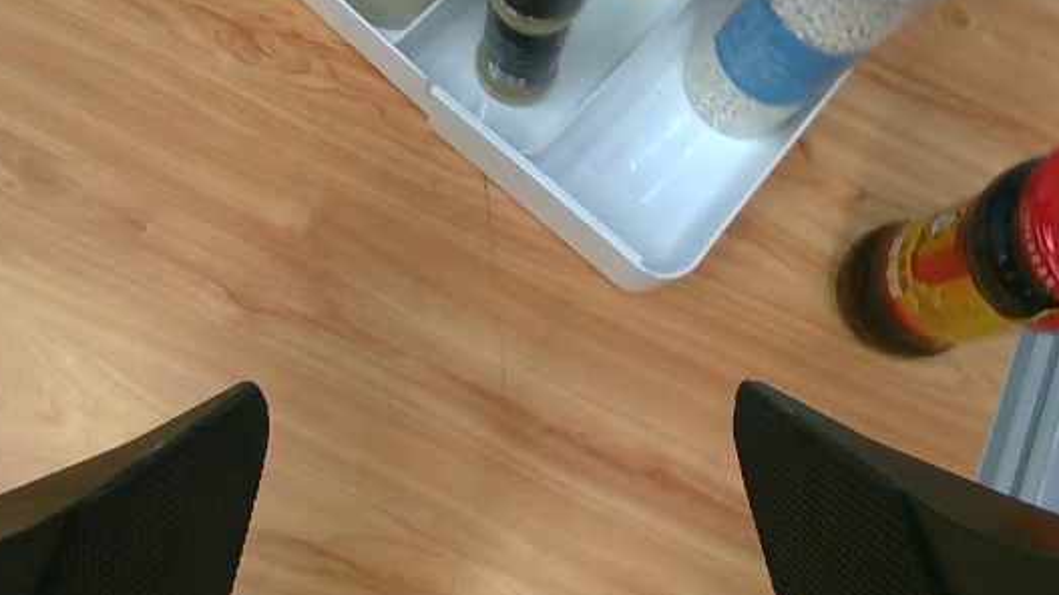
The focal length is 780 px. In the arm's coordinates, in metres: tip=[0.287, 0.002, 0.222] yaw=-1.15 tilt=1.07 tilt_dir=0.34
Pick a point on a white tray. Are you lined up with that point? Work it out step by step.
White tray: pixel (611, 161)
Where the gripper would land, going straight down: (441, 437)
Error right in the image ≈ 0.080 m
Error up in the image ≈ 0.131 m
Image right, in the arm's axes = (cos(yaw), sin(yaw)) = (cos(-1.15), sin(-1.15)) = (0.408, -0.913)
Image up, in the arm's axes = (-sin(yaw), cos(yaw)) = (0.913, 0.408)
Move = error right * image right + error up * image up = 0.080 * (0.408, -0.913) + 0.131 * (0.913, 0.408) = (0.152, -0.020) m
Goal = tip + move = (0.287, 0.002) + (0.152, -0.020) = (0.439, -0.018) m
Distance to move = sqrt(0.152^2 + (-0.020)^2) = 0.153 m
Lined up (within 0.02 m)? 0.153 >= 0.02, so no
